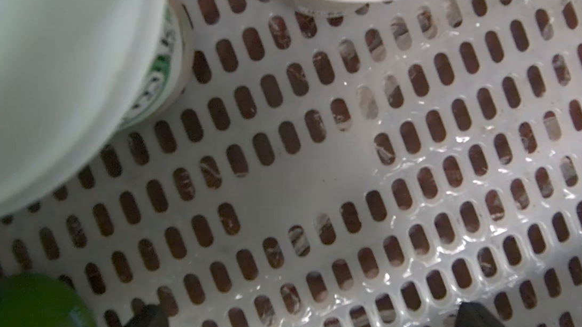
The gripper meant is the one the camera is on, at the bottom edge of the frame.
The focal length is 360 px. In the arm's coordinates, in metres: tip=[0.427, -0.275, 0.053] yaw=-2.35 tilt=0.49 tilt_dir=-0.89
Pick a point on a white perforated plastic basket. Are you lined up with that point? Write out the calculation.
White perforated plastic basket: pixel (505, 141)
Going straight down, the gripper lands at: (306, 274)
Gap right in the image ≈ 0.071 m
Gap up in the image ≈ 0.042 m
Image right, in the arm's axes = (cos(yaw), sin(yaw)) = (cos(-2.35), sin(-2.35)) = (-0.703, -0.711)
Image up, in the arm's axes = (-sin(yaw), cos(yaw)) = (0.711, -0.703)
Move = gap right × image right + gap up × image up = 0.071 × (-0.703, -0.711) + 0.042 × (0.711, -0.703) = (-0.020, -0.080) m
Target = tip + move = (0.427, -0.275) + (-0.020, -0.080) = (0.407, -0.355) m
Distance to move = √((-0.020)² + (-0.080)²) = 0.082 m
Lined up (within 0.02 m)? 0.082 ≥ 0.02, so no
